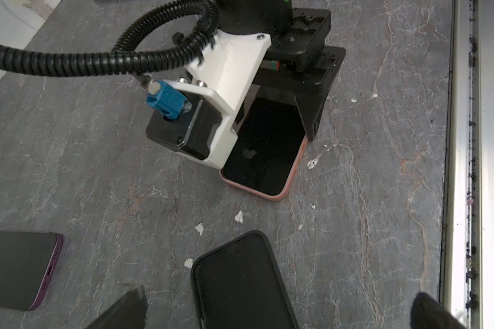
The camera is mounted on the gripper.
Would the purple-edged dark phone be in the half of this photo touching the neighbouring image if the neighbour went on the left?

Yes

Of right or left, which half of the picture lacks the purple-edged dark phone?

Right

